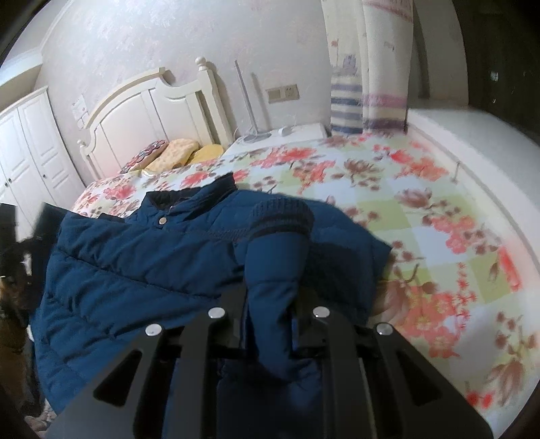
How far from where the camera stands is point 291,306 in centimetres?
8.6

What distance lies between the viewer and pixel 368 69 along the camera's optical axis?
341 mm

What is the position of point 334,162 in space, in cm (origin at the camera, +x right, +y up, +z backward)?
(12.1, 10.9, -36.1)

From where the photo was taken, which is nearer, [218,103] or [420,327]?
[420,327]

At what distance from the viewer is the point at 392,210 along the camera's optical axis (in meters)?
0.233

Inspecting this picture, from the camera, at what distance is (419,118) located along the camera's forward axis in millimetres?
329

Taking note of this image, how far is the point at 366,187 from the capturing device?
0.282 meters

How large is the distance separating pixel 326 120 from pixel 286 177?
90.9 centimetres

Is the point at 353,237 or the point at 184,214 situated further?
the point at 184,214

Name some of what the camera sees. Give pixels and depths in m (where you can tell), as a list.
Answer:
- blue padded jacket (135, 257)
- headboard (152, 111): 1.086 m
- striped curtain (368, 68): 0.338 m

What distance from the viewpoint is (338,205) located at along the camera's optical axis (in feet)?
0.871

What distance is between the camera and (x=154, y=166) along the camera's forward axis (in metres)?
0.945

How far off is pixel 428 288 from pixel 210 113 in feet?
4.193

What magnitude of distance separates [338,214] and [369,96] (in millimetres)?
365

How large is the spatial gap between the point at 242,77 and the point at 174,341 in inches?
48.58

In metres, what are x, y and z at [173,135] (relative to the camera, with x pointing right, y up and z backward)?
(-0.632, 0.572, -1.197)

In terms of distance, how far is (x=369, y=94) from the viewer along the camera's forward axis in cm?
37.8

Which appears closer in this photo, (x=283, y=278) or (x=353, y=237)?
(x=283, y=278)
